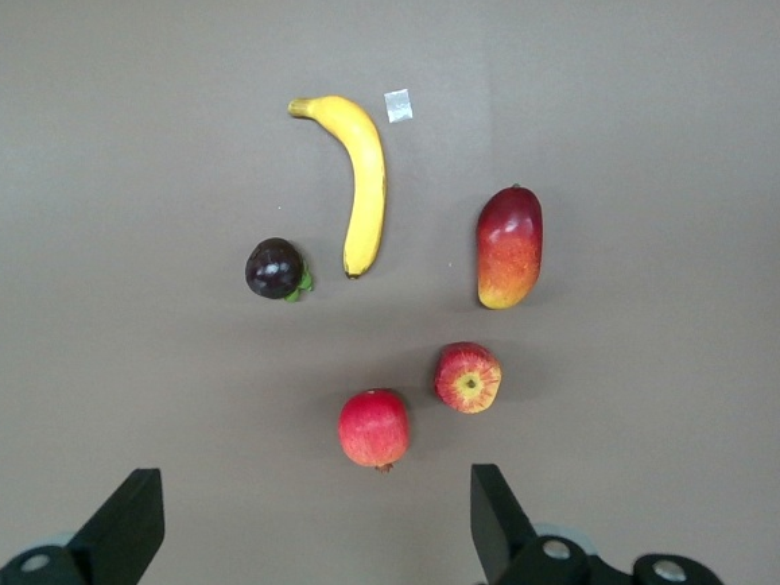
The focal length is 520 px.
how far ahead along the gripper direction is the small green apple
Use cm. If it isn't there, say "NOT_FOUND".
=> NOT_FOUND
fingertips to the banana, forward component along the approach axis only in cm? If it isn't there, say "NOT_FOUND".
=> Roughly 36.2 cm
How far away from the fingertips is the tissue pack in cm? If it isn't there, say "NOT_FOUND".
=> NOT_FOUND
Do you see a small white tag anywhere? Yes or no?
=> Yes
